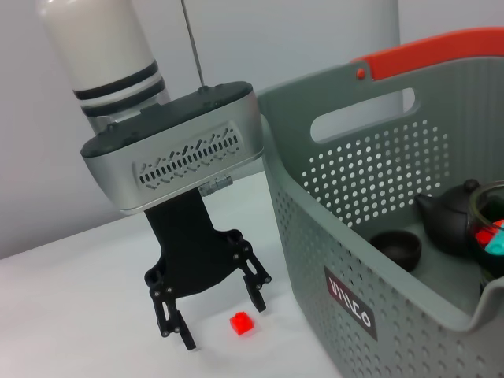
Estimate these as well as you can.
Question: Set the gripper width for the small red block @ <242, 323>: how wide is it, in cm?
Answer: 1.7

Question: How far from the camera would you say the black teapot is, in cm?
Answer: 45.0

